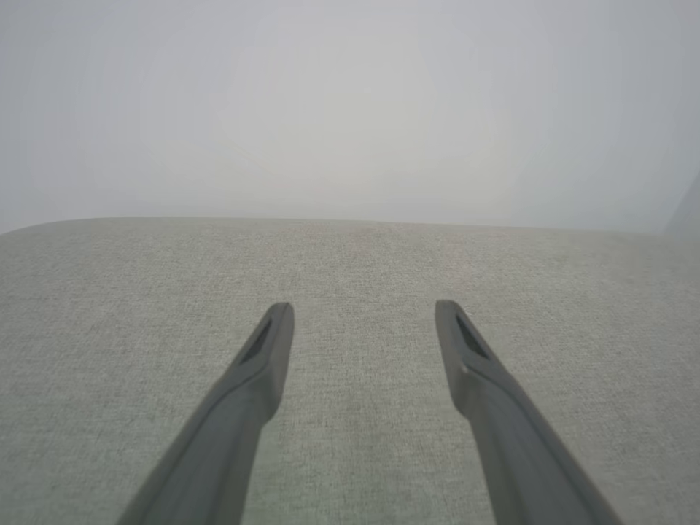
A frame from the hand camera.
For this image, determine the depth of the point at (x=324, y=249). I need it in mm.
344 millimeters
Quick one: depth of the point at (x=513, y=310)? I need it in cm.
27.1 centimeters
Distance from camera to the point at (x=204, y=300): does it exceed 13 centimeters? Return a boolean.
True
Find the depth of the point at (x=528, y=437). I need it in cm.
6.2 centimeters
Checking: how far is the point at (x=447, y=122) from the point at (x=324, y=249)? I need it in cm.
31.0 centimeters
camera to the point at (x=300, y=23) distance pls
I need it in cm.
44.0 centimeters
